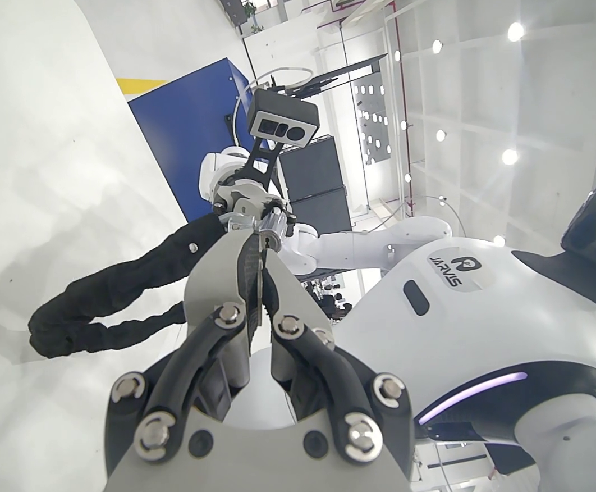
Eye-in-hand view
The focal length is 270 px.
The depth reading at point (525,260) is 39 centimetres.
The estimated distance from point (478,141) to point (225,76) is 569 centimetres.
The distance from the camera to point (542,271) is 37 centimetres.
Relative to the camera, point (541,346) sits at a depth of 30 centimetres.
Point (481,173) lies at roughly 522 centimetres from the camera.
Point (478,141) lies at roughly 507 centimetres from the camera.
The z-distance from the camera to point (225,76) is 72 centimetres.
